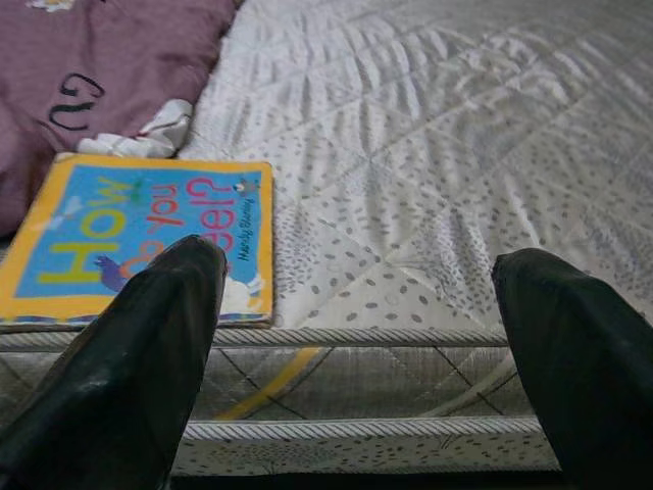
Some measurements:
Question: What's the depth of the spot at pixel (468, 309) in this frame (cm)? A rough figure will do. Number only.
Answer: 31

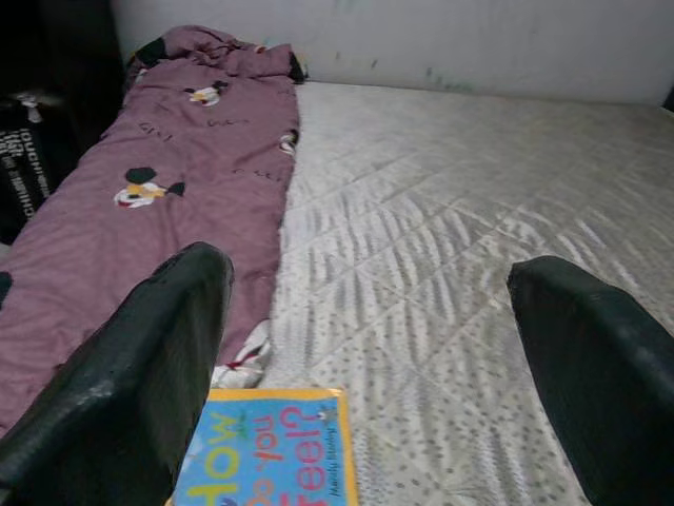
Question: What's the depth of the spot at pixel (499, 152) in this frame (cm)? A rough figure will do. Number only.
Answer: 109

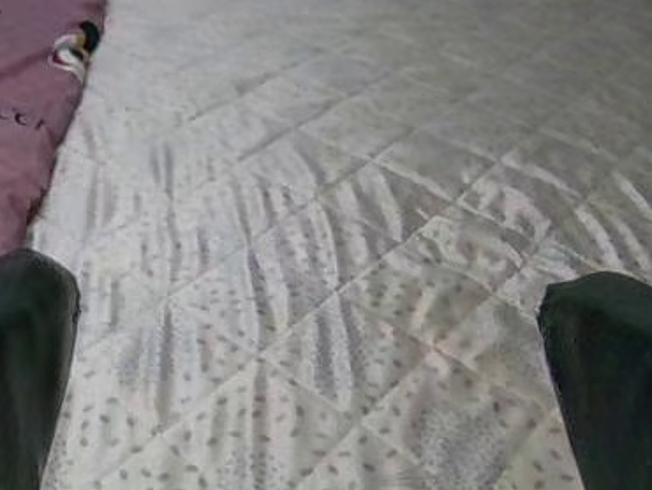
Question: What's the depth of the spot at pixel (591, 18) in this frame (cm)? A rough figure will do. Number only.
Answer: 112

